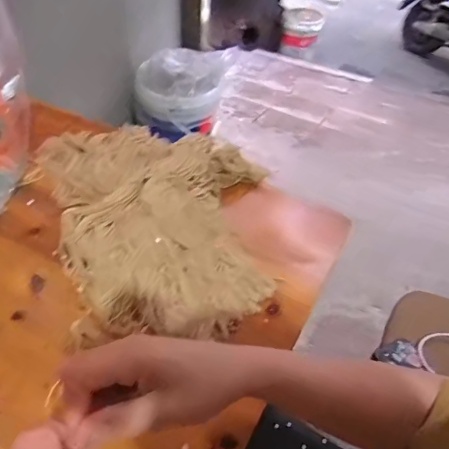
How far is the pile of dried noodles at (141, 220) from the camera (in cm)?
50.8
